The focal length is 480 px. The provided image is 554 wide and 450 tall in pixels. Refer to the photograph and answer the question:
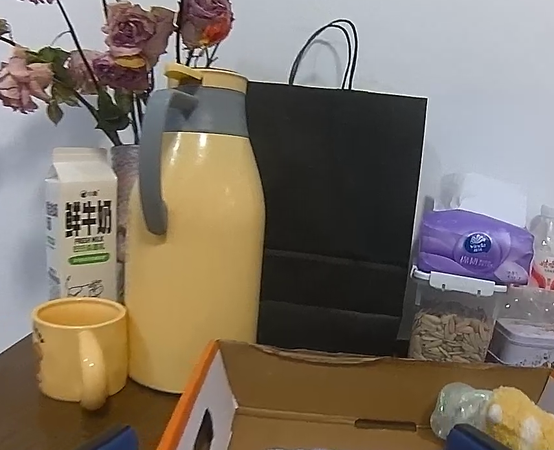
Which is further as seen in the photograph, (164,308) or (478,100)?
(478,100)

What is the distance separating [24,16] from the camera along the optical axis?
0.674 metres

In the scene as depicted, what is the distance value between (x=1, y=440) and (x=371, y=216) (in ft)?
1.462

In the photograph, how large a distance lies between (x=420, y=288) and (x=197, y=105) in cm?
31.8

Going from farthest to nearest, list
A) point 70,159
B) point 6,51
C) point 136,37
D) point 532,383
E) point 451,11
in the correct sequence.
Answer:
1. point 6,51
2. point 451,11
3. point 70,159
4. point 136,37
5. point 532,383

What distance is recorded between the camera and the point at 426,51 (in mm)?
633

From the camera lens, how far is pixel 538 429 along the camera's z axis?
0.289 m

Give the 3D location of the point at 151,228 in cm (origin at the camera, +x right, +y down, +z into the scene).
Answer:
(-10.9, 0.1, 41.1)

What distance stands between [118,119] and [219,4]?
188 millimetres

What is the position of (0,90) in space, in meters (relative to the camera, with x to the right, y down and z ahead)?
(-0.289, -0.153, 0.439)

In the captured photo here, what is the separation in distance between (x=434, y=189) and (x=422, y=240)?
13.6cm

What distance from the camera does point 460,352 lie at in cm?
53.4

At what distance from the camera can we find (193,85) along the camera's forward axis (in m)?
0.435

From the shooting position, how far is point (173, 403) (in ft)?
1.382

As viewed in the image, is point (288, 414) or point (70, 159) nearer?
point (288, 414)

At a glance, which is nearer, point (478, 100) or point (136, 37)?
point (136, 37)

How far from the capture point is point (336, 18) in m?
0.639

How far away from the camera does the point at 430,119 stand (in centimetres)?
64.2

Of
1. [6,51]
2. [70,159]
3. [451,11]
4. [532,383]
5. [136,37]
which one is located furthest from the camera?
[6,51]

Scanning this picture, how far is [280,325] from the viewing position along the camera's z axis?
1.884 feet

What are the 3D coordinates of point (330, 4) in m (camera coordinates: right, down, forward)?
(0.072, -0.317, 0.638)

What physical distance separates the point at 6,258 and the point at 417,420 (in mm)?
674

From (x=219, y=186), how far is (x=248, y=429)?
0.215 meters
